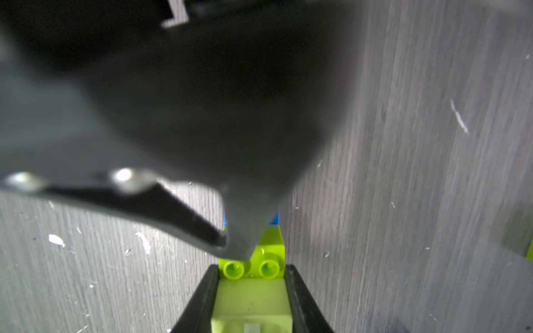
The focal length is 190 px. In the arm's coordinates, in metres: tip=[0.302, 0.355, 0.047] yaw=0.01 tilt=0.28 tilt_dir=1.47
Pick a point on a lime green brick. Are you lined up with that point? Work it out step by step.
Lime green brick: at (252, 308)
Spot straight below the gripper: (259, 274)
Gap right in the image ≈ -0.003 m
Gap up in the image ≈ 0.001 m
Image right, in the arm's axes = (cos(yaw), sin(yaw)) = (cos(0.01), sin(0.01)) = (1.000, 0.010)
Image up, in the arm's axes = (-sin(yaw), cos(yaw)) = (-0.010, 1.000)
Move = gap right · image right + gap up · image up = -0.003 · (1.000, 0.010) + 0.001 · (-0.010, 1.000) = (-0.003, 0.001) m
New position = tip + move = (0.302, 0.355) + (-0.003, 0.001) = (0.299, 0.356) m
Distance to move = √((-0.003)² + 0.001²) = 0.003 m
Lined up (within 0.02 m)? 0.003 < 0.02, so yes
